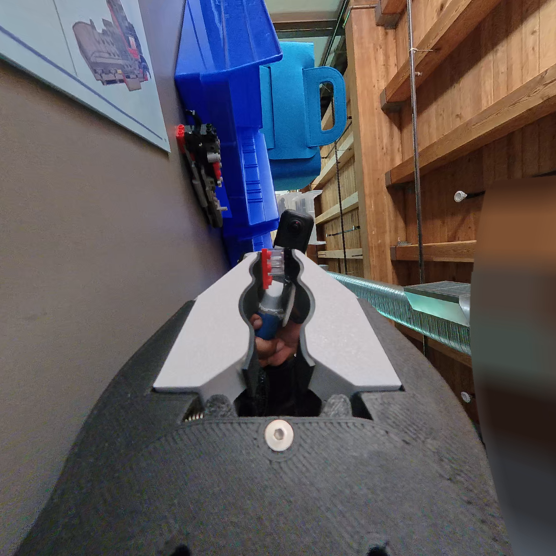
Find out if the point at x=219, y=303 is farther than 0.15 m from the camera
No
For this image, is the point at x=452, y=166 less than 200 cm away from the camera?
No
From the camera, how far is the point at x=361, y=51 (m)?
Approx. 3.685 m
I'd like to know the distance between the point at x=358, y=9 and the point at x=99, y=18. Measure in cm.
Approx. 553.7 cm
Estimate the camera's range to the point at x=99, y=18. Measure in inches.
Approx. 4.0 in
